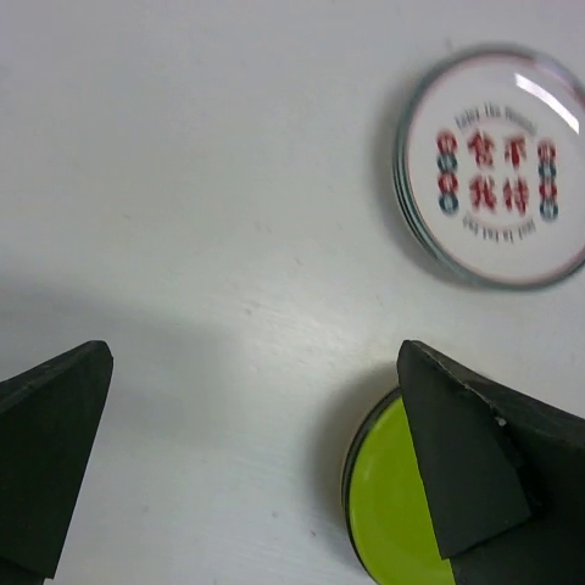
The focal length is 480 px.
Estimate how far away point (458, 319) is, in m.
0.345
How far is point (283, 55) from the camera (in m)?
0.328
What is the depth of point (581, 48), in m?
0.382
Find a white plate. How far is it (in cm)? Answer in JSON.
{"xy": [503, 134], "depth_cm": 34.2}
